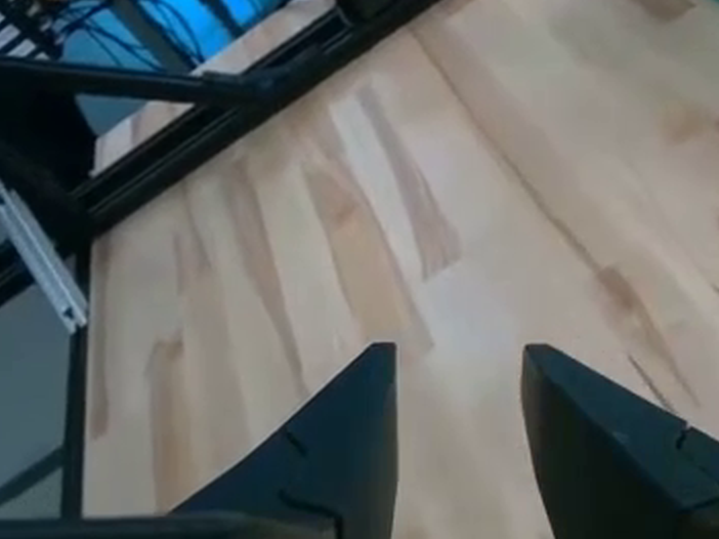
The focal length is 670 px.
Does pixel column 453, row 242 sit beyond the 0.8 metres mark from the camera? No
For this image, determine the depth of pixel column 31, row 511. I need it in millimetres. 1785 millimetres
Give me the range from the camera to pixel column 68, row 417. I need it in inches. 21.4 inches
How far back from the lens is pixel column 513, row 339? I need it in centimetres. 36.8 centimetres
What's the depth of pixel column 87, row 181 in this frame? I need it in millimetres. 718 millimetres
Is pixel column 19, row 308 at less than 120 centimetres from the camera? Yes
